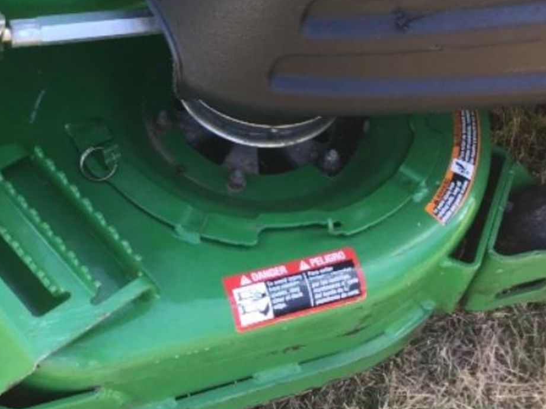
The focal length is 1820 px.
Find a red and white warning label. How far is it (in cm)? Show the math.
Position in the image: (294, 288)
Edge pixels: (231, 304), (360, 272)
Apparent size = √((360 - 231)² + (304 - 272)²) = 133 px
Physical size ≈ 13.0 cm
Depth = focal length × physical size / apparent size = 1820 × 13.0 / 133 = 177.9 cm
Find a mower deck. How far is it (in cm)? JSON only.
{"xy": [151, 255], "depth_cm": 176.5}
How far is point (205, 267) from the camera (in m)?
1.766
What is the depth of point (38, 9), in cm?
159.7
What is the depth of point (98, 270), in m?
1.740
